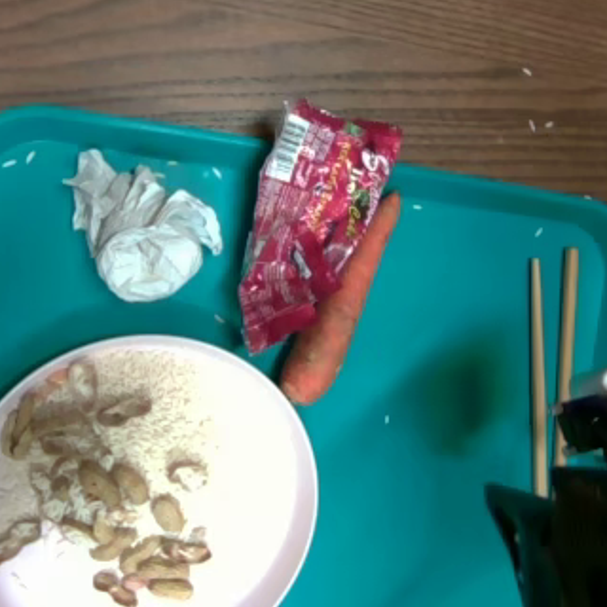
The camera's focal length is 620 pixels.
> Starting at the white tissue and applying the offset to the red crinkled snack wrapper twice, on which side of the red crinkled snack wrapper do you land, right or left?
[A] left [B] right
B
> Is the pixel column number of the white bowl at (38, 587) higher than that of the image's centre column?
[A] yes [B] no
B
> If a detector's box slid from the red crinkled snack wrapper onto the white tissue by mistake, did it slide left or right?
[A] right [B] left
B
